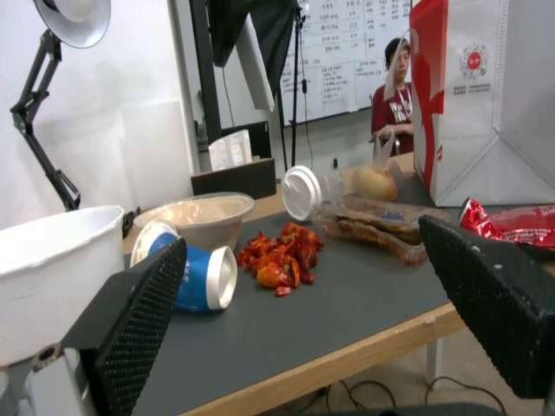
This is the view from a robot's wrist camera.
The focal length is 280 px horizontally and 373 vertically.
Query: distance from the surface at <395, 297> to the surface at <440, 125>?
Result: approximately 295 mm
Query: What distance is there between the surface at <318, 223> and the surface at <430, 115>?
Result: approximately 261 mm
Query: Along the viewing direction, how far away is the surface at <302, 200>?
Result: approximately 527 mm
